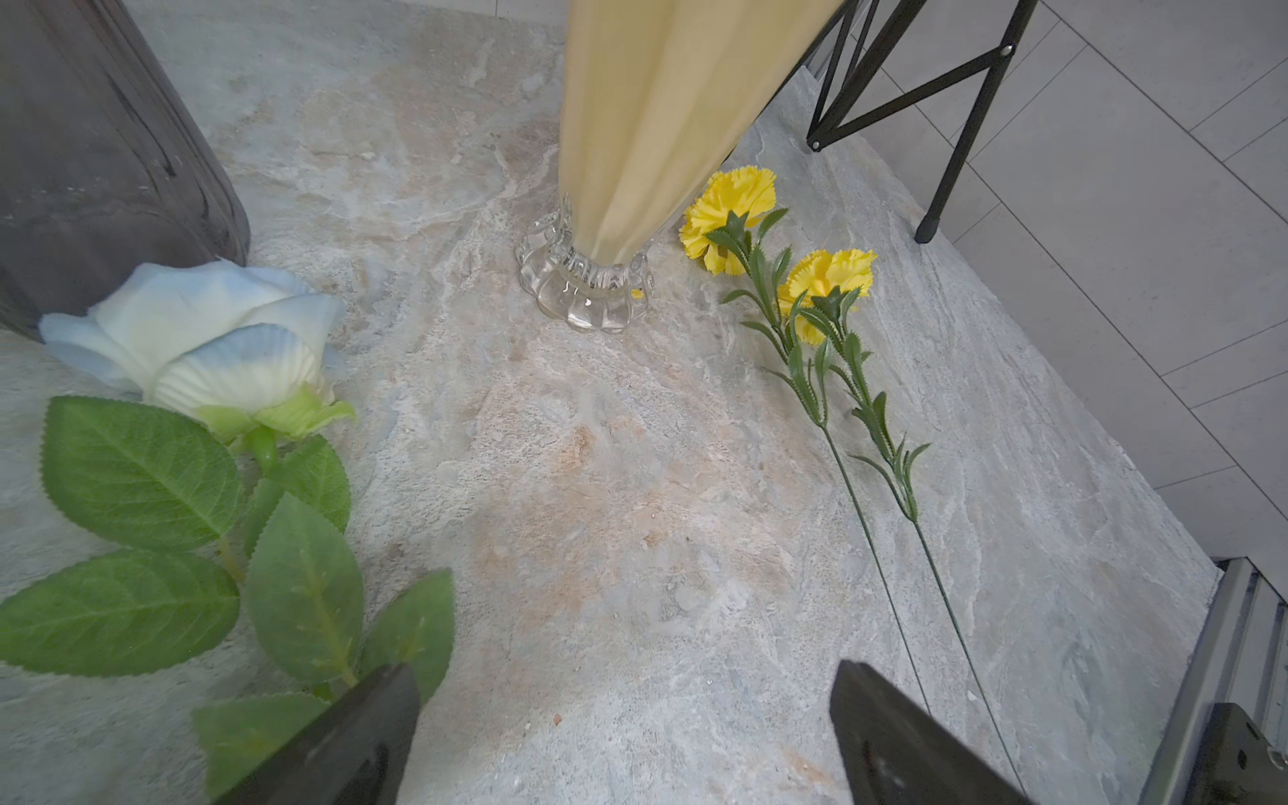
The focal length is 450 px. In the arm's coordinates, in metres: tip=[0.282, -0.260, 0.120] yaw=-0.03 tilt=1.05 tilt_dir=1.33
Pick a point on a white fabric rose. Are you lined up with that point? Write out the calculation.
White fabric rose: pixel (208, 337)
Where the gripper would land if lowered straight down: (536, 692)
Offset right in the image ≈ -0.129 m
Offset up in the image ≈ 0.094 m
Image right, in the arm's axes = (cos(yaw), sin(yaw)) = (cos(-0.03), sin(-0.03)) = (1.000, -0.030)
Image up, in the arm's axes = (-sin(yaw), cos(yaw)) = (0.030, 1.000)
Move = offset right · image right + offset up · image up = -0.129 · (1.000, -0.030) + 0.094 · (0.030, 1.000) = (-0.126, 0.098) m
Goal = tip + move = (0.282, -0.260) + (-0.126, 0.098) = (0.156, -0.162) m
Distance to move = √((-0.126)² + 0.098²) = 0.160 m
Lined up (within 0.02 m)? 0.160 ≥ 0.02, so no
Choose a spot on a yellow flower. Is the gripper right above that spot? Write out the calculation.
Yellow flower: pixel (740, 191)
Where the gripper would land if lowered straight down: (536, 692)
Offset right in the image ≈ 0.103 m
Offset up in the image ≈ 0.282 m
Image right, in the arm's axes = (cos(yaw), sin(yaw)) = (cos(-0.03), sin(-0.03)) = (1.000, -0.030)
Image up, in the arm's axes = (-sin(yaw), cos(yaw)) = (0.030, 1.000)
Move = offset right · image right + offset up · image up = 0.103 · (1.000, -0.030) + 0.282 · (0.030, 1.000) = (0.111, 0.279) m
Goal = tip + move = (0.282, -0.260) + (0.111, 0.279) = (0.393, 0.019) m
Distance to move = √(0.111² + 0.279²) = 0.300 m
Lined up (within 0.02 m)? 0.300 ≥ 0.02, so no
